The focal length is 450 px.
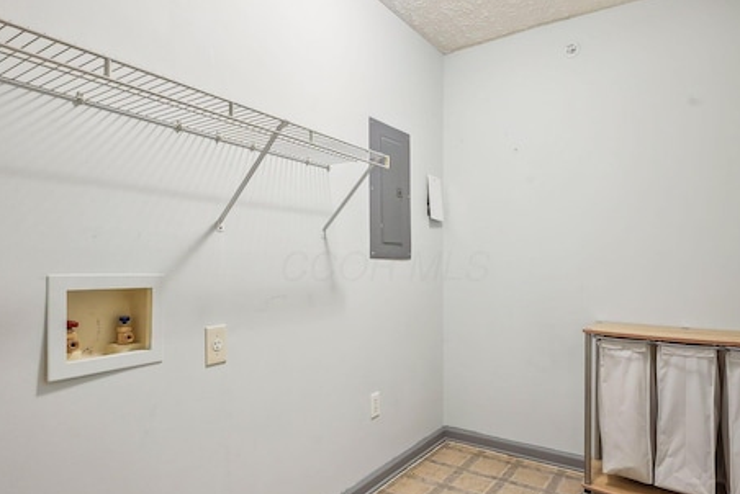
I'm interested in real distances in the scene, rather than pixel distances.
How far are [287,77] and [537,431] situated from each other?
7.28ft

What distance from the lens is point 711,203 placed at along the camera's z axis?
2.07 meters

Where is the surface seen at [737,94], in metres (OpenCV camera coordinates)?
(1.66, -0.69, 2.03)

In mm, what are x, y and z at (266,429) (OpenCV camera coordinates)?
(-378, 672, 1650)

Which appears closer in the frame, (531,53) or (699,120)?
(699,120)

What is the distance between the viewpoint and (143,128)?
132 centimetres

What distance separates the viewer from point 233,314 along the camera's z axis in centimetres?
156

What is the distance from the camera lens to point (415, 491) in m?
2.17

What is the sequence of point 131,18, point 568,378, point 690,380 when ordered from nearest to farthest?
point 131,18, point 690,380, point 568,378

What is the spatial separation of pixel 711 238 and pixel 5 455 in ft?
8.73

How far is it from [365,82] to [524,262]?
4.28 feet

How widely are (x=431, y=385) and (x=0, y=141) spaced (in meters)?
2.31

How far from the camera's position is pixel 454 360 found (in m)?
2.80

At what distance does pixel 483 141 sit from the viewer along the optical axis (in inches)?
107

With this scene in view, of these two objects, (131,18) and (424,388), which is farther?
(424,388)

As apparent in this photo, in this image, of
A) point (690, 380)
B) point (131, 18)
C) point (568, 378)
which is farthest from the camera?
point (568, 378)

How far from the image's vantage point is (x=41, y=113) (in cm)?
111

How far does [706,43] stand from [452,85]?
1304mm

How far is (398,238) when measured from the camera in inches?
95.7

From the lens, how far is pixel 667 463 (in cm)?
185

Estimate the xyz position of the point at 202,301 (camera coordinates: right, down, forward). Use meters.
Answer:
(-0.53, 0.18, 1.46)

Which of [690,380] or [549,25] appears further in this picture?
[549,25]

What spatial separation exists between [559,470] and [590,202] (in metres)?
1.44
